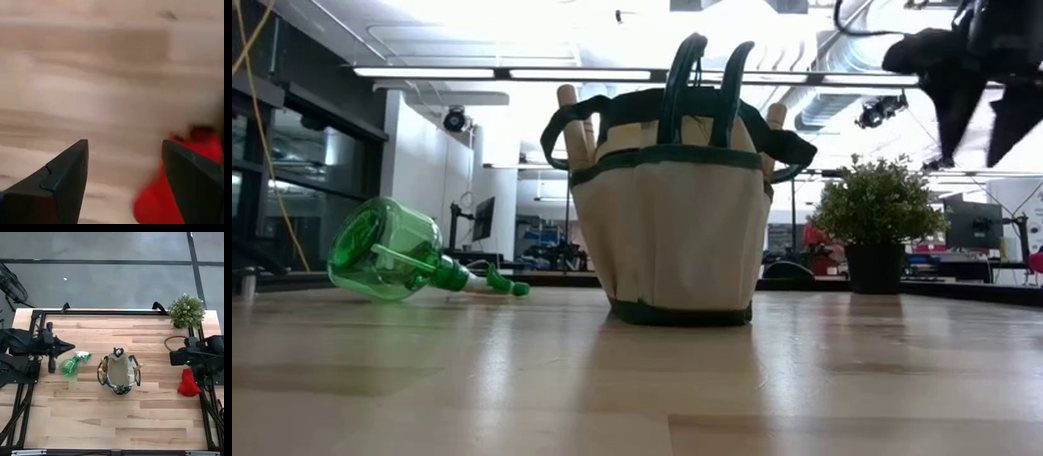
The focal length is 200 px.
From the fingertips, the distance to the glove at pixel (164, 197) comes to 135 mm.
